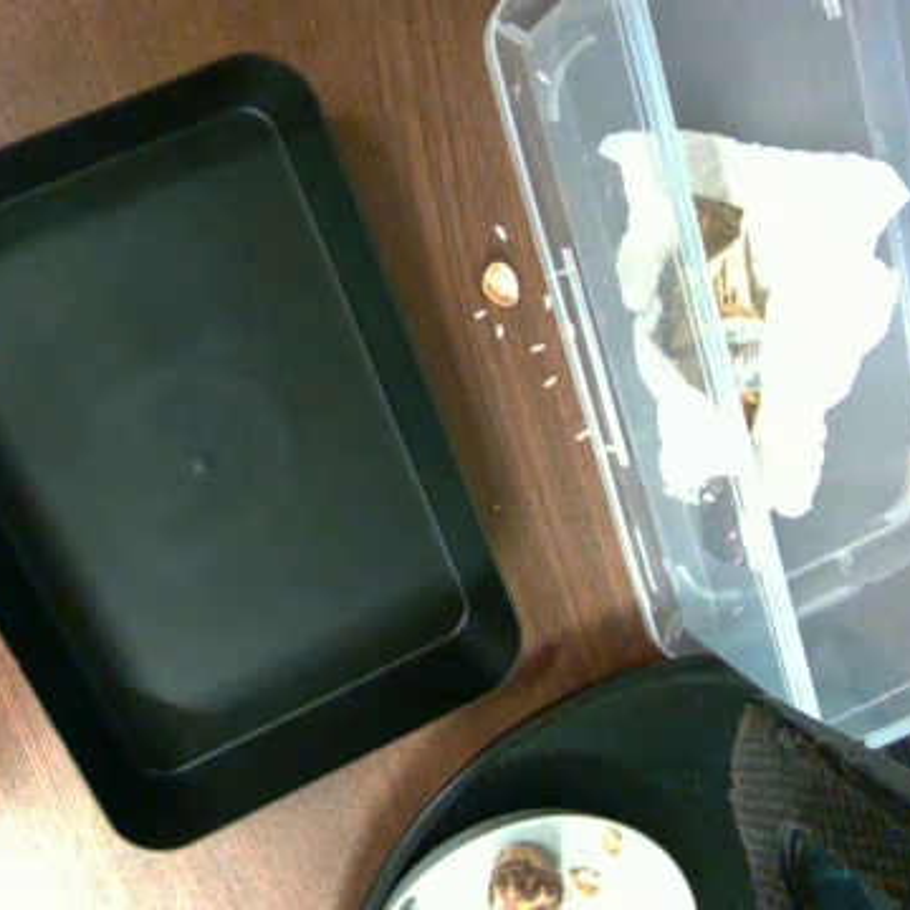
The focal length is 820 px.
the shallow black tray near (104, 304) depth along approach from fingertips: 25.2 cm.
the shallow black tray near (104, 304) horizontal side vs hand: Left.
